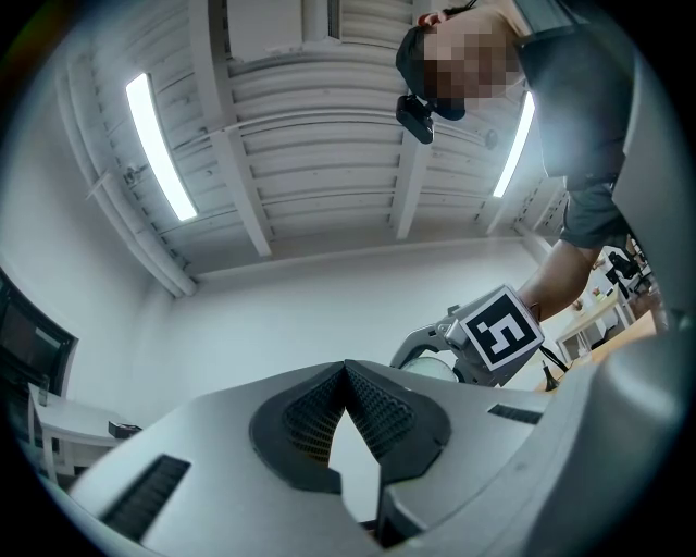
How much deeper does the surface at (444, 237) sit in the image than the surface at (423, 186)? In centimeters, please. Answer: 28
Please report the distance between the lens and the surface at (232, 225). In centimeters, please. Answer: 169
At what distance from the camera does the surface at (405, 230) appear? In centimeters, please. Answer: 182
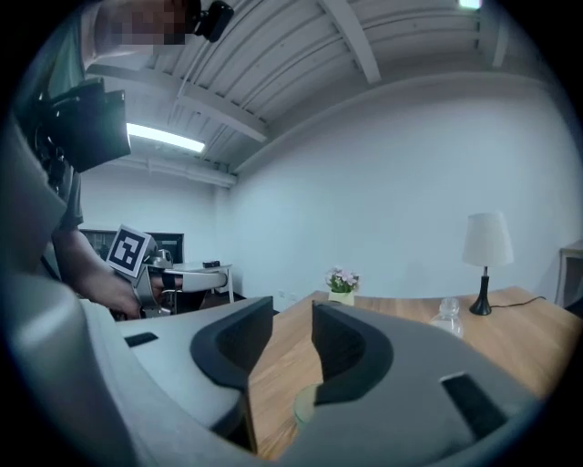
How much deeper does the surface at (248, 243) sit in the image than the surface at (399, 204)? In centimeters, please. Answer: 128
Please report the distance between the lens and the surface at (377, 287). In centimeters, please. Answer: 104
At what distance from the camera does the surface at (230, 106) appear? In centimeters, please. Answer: 135
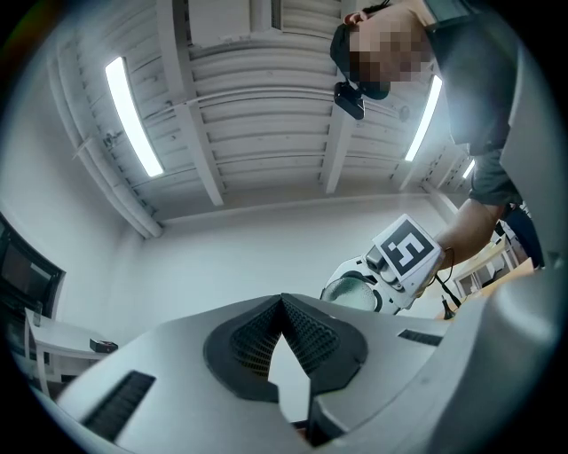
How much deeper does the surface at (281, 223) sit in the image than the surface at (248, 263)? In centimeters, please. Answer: 31
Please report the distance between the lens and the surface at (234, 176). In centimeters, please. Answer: 178
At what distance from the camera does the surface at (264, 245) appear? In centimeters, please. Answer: 157
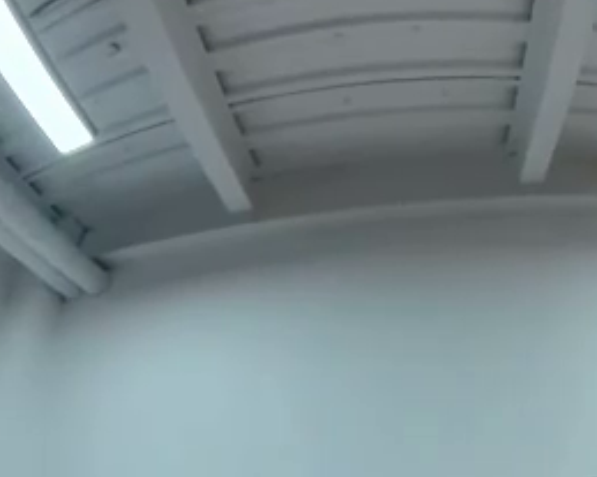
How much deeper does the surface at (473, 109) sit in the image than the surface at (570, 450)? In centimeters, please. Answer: 80
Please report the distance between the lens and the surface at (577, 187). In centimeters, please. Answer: 155
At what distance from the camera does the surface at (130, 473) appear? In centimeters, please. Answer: 144
